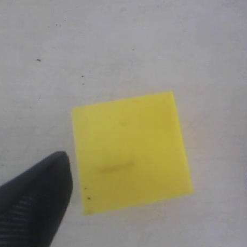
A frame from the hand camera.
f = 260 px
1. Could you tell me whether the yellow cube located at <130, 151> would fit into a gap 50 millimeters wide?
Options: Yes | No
No
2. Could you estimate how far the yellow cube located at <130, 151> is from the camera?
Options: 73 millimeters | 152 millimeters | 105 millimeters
152 millimeters
